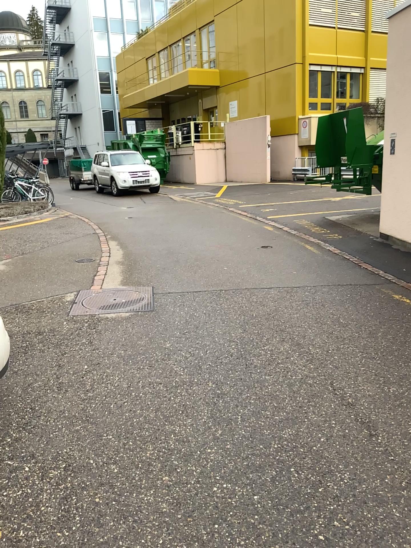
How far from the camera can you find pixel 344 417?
2701 mm

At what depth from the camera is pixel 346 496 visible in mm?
2096

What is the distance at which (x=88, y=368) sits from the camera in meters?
3.36

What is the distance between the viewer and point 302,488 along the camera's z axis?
215cm

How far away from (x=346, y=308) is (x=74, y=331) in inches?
103

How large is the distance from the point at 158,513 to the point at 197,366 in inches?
55.7

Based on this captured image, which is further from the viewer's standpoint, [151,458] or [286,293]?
[286,293]

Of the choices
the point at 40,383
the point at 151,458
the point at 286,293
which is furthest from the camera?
the point at 286,293

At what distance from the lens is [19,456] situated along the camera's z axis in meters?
2.41

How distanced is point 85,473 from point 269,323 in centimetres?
227

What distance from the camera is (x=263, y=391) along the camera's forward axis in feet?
9.88

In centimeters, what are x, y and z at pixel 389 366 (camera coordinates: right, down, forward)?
(136, 72, 334)

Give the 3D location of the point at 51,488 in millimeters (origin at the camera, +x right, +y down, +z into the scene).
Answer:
(-735, 1056, 2182)

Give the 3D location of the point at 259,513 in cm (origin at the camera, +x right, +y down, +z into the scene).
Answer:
(24, 109, 201)

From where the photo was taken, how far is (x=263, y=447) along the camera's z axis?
8.02ft

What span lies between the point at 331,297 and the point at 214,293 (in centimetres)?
124

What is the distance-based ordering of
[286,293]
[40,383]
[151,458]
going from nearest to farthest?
[151,458] → [40,383] → [286,293]

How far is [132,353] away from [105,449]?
3.88ft

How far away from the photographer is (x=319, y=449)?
2418 mm

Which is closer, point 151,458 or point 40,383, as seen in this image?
point 151,458

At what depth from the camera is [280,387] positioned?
3.06 m

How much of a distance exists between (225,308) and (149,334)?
883 mm
